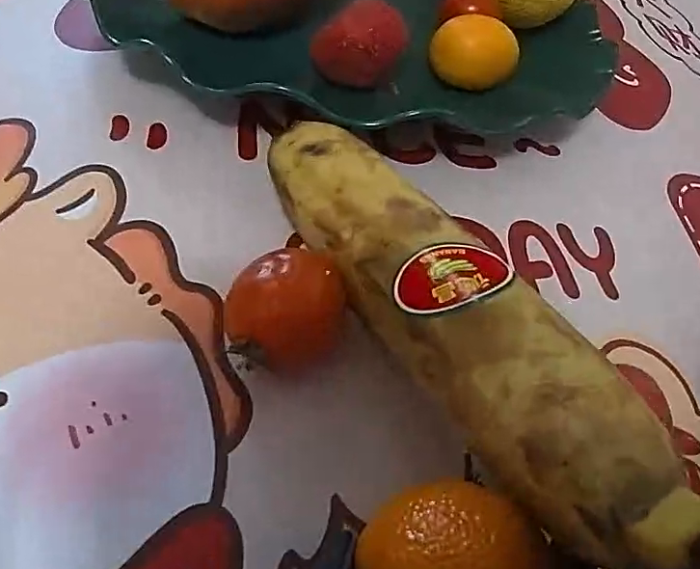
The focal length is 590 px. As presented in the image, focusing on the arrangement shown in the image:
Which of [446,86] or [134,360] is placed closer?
[134,360]

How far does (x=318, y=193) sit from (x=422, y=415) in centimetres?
6.1

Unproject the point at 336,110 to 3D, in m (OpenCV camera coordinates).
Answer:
(-0.005, -0.054, 0.178)

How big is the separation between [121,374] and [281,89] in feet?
0.296

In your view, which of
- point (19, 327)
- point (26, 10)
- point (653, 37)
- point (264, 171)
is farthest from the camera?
point (653, 37)

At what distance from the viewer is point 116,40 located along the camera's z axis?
17.8cm

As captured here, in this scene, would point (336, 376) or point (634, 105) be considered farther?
point (634, 105)

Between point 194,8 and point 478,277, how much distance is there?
16.0 centimetres

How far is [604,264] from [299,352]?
0.388ft

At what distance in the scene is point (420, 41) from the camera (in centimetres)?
24.0

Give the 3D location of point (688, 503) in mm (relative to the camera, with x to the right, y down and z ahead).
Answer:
(45, 28, 66)

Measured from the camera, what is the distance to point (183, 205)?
172 millimetres

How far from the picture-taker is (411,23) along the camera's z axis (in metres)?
0.248

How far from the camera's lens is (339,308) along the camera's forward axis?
0.139 meters

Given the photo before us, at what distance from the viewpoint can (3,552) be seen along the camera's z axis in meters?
0.107

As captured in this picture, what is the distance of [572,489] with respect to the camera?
0.083 meters

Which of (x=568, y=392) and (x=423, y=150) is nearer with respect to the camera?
(x=568, y=392)

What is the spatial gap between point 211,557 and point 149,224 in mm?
95

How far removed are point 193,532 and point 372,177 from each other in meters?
0.093

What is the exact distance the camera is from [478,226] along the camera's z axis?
0.190m

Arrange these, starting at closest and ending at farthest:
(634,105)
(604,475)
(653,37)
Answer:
(604,475), (634,105), (653,37)

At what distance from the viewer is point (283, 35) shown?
0.225 metres

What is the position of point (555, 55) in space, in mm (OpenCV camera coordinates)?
(89, -109, 249)
